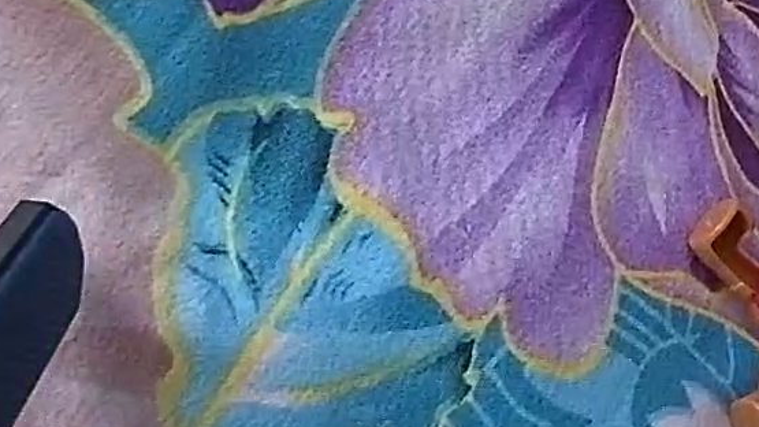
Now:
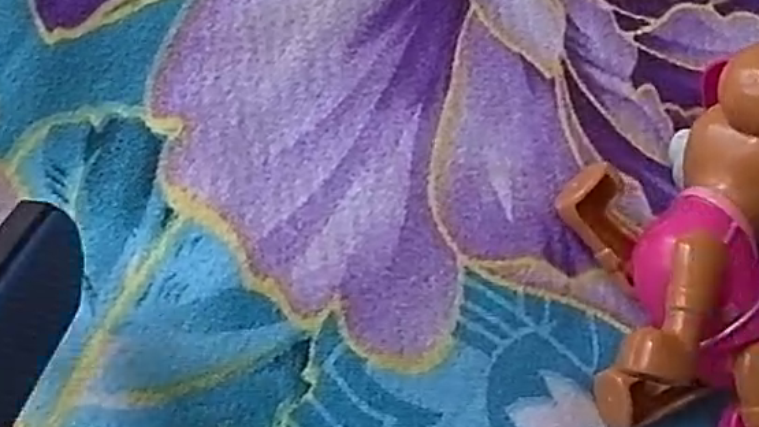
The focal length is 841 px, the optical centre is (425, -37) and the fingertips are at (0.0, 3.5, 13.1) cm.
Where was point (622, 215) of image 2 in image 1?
[750, 253]
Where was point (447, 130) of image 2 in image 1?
[610, 141]
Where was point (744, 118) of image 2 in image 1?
out of view
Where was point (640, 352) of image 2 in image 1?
out of view
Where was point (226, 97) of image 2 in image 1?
[398, 95]
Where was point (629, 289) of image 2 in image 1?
out of view
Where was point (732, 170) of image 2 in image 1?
out of view
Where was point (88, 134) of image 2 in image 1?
[254, 124]
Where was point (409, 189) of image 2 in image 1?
[573, 197]
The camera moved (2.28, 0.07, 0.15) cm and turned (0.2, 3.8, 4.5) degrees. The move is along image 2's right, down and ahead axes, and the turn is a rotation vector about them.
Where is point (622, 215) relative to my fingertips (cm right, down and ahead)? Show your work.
Match in image 1: (750, 253)
Lens distortion: too large to triangulate
Depth: about 15.3 cm
Right of the camera: about 3.8 cm
Down from the camera: about 4.8 cm
From the fingertips = (right, down, depth) - fingertips = (3.8, 4.8, 15.3) - (0.0, 3.5, 13.1) = (3.8, 1.3, 2.2) cm
If I closed now, would that point be between the fingertips? no
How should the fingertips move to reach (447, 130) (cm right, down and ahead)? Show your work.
Match in image 1: (610, 141)
Lens distortion: small
Without the rotation = (610, 141) rotated by (-0.2, -3.8, -4.5) degrees = (566, 129)
Disparity in x = 566 - 447 = 119 px
Pixels from centre = 566 - 425 = 141 px
Depth = (focal length * move right - pixels from centre * move ahead) / disparity = (841 * 2.28 - 141 * 0.15) / 119 = (1917.48 - 21.15) / 119 = 1896.33 / 119 = 15.9 cm
Right of the camera = (x - centre x) * depth / focal length = (447 - 425) * 15.9 / 841 = 0.4 cm
Down from the camera = (y - centre y) * depth / focal length = (130 - (-37)) * 15.9 / 841 = 3.2 cm
From the fingertips = (right, down, depth) - fingertips = (0.4, 3.2, 15.9) - (0.0, 3.5, 13.1) = (0.4, -0.3, 2.8) cm
If I closed now, would that point be between the fingertips? no
